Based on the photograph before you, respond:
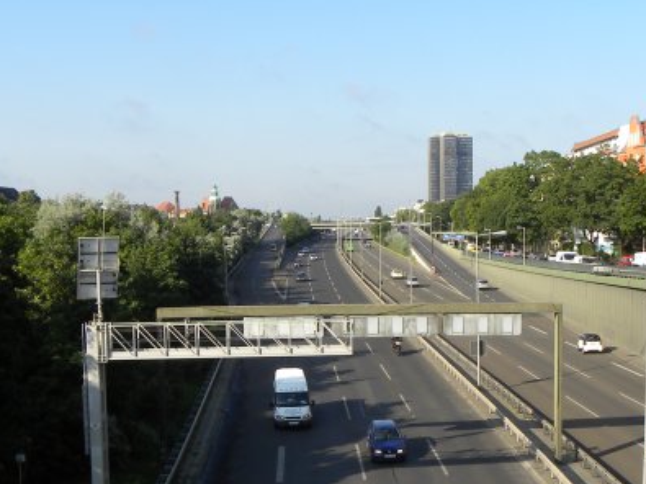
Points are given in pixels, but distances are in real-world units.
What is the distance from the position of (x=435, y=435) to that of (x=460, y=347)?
27.2 meters

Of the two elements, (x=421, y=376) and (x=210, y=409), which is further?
(x=421, y=376)

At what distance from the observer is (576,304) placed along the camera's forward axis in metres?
77.8

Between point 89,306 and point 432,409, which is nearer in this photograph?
point 89,306

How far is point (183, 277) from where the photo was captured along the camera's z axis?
68.0 meters

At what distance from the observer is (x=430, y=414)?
4582cm

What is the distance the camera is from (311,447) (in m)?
39.7

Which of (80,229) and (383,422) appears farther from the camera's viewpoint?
(80,229)

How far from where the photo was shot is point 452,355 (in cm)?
6153

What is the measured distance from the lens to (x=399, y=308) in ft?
108

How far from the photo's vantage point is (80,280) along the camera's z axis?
30.2m

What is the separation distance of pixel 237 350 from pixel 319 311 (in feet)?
11.3

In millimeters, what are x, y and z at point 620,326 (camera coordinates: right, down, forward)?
(23464, 6670, 67124)

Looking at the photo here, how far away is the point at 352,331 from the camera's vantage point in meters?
33.1

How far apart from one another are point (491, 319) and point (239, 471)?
1215cm

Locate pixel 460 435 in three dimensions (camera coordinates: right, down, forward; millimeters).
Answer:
(6564, 9272, 40839)

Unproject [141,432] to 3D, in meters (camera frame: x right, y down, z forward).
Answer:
(-7.81, 8.25, 37.60)

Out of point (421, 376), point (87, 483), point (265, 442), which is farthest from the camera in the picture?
point (421, 376)

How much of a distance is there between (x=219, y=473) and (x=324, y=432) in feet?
26.3

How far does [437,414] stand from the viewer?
45746 millimetres

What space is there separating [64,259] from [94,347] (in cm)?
1020

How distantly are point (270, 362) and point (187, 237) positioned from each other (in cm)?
1543

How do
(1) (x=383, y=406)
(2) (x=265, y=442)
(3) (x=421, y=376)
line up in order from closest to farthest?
(2) (x=265, y=442) → (1) (x=383, y=406) → (3) (x=421, y=376)
